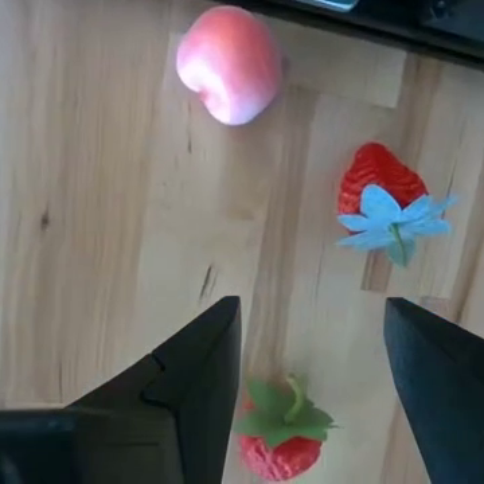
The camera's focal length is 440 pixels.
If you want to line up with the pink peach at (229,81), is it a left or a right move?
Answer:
left
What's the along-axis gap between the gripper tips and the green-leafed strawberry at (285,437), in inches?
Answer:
roughly 1.1 inches
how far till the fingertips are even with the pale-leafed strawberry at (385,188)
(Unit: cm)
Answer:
roughly 4.5 centimetres
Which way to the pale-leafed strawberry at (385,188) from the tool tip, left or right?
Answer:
right
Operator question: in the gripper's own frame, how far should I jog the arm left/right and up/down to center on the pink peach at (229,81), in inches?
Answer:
left by 1.1 inches, up by 2.2 inches
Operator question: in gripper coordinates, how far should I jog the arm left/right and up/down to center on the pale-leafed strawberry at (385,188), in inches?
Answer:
right by 0.9 inches, up by 0.8 inches
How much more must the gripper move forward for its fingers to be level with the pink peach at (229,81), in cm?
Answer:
roughly 4.7 centimetres
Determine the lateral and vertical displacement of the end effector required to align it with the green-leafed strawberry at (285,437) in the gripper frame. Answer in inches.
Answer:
left by 0.4 inches, down by 2.6 inches
